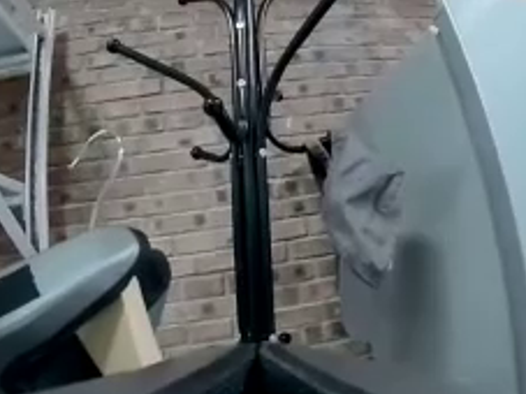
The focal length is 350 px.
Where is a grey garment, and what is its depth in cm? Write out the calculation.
Pixel: (362, 188)
Edge pixels: (349, 267), (371, 151)
Apparent size = √((371 − 349)² + (267 − 151)²) = 118 px
Real size ≈ 15.2 cm
Depth = focal length × real size / apparent size = 350 × 15.2 / 118 = 45.1 cm
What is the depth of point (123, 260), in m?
0.141
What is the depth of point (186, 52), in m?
1.057
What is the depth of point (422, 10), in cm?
120.7
